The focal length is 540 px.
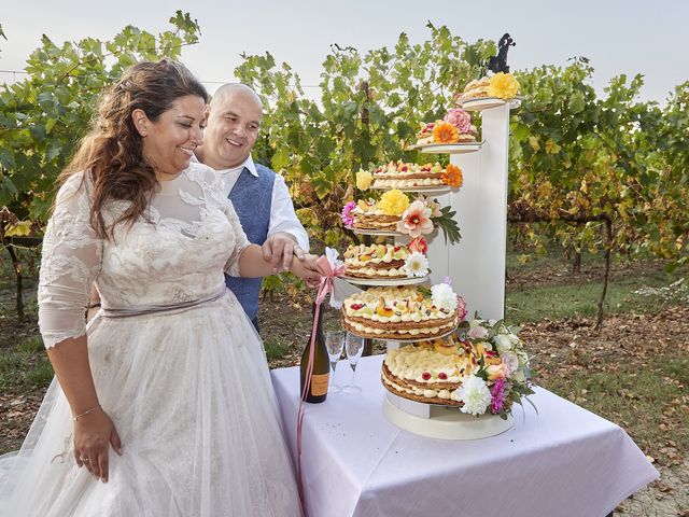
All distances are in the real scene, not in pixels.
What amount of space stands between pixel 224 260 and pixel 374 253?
596mm

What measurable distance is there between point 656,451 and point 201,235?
3.90 m

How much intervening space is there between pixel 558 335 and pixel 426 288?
5.40 meters

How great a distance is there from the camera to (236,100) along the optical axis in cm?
245

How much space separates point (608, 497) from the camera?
1961 millimetres

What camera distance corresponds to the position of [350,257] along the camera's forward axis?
86.5 inches

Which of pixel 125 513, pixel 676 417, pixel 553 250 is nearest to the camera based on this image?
pixel 125 513

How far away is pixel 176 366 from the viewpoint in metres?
1.81

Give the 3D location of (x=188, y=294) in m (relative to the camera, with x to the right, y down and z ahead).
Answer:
(-0.54, 0.12, 1.85)

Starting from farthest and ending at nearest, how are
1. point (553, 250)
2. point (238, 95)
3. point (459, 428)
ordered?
point (553, 250) → point (238, 95) → point (459, 428)

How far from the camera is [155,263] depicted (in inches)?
66.8

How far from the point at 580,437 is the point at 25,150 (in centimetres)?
397

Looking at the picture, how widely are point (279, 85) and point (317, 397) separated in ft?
9.78

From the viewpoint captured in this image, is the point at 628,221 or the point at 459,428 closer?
the point at 459,428

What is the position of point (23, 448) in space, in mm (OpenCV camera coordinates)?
(-1313, 777, 2188)

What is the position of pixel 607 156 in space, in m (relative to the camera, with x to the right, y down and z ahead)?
(3.48, -1.34, 7.07)

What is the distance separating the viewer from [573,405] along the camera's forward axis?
7.06 feet

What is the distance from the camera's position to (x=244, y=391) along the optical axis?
1934 mm

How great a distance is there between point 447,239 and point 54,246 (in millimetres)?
1718

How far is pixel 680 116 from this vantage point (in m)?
5.99

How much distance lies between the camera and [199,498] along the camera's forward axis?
1669 millimetres

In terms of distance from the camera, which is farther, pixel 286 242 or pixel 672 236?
pixel 672 236

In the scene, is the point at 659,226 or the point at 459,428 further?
the point at 659,226
